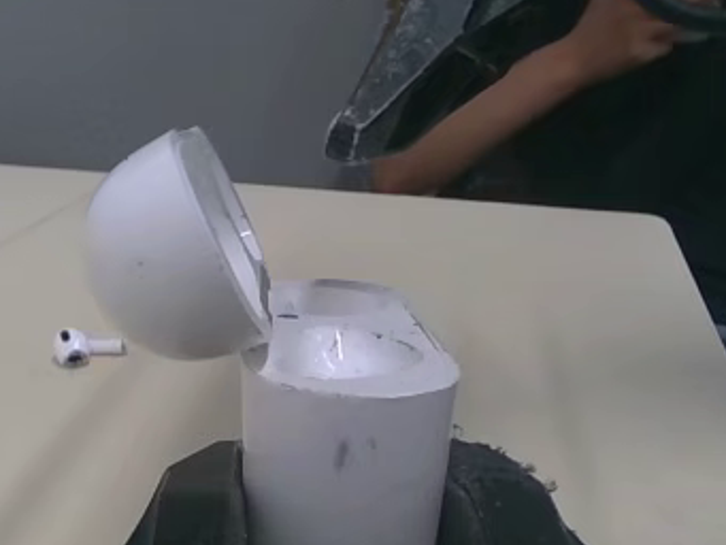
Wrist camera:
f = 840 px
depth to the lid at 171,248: 7 centimetres.
